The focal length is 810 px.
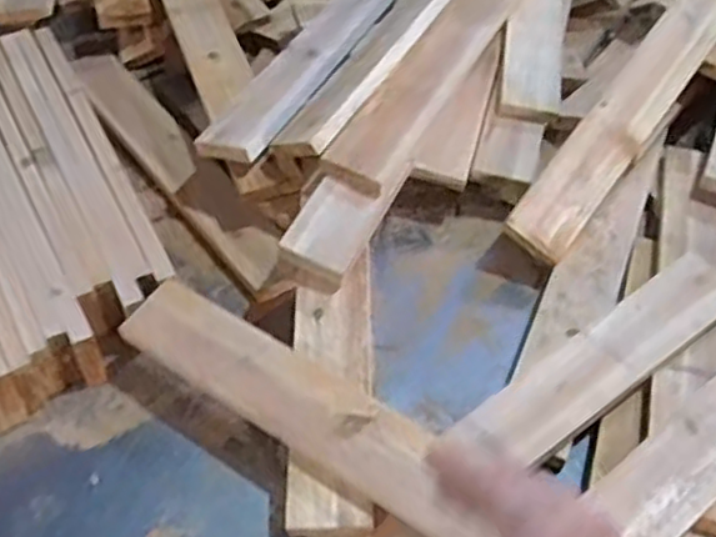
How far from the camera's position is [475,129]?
0.945 metres

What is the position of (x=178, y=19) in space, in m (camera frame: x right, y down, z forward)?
(-0.242, -0.336, 1.080)

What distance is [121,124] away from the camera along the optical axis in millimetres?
1016

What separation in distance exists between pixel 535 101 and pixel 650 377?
1.238 feet

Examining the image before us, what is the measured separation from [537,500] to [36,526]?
422mm

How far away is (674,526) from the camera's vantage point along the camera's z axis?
639mm

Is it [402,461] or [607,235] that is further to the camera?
[607,235]

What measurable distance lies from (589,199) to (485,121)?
15.7 centimetres

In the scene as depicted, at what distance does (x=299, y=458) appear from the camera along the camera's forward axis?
67.3 centimetres

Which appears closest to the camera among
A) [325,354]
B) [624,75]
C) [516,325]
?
[325,354]

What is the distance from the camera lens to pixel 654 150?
3.247 feet

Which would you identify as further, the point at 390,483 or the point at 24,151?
the point at 24,151

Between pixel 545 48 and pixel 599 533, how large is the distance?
717mm

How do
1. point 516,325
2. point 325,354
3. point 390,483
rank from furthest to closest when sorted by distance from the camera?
point 516,325 > point 325,354 > point 390,483

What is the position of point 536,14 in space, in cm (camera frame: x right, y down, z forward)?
(23.5, -33.5, 105.2)

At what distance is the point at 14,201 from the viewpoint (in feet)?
2.790

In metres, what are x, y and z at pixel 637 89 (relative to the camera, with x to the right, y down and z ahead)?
(0.331, -0.212, 0.946)

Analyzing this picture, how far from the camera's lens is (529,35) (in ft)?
3.407

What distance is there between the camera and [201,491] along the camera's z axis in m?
0.699

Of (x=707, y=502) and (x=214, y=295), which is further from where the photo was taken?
(x=214, y=295)

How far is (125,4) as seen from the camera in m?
1.111

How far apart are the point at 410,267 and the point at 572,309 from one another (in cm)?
18.7

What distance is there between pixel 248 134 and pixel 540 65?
392 mm
